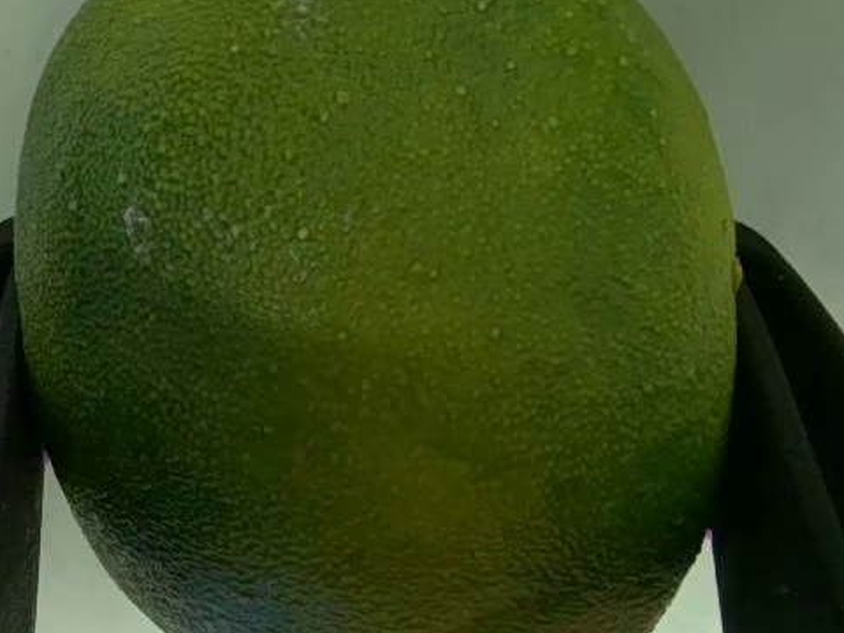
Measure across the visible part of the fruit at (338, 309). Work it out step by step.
Physical size ≈ 5.9 cm
Endpoints: (21, 309), (732, 309)
Apparent size = 732 - 21 = 711 px
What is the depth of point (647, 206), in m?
0.089
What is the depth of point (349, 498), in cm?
8.7
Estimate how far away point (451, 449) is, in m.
0.086
